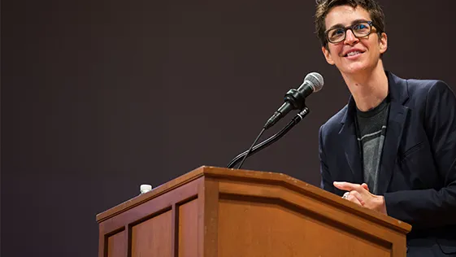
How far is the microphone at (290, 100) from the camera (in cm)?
783.0
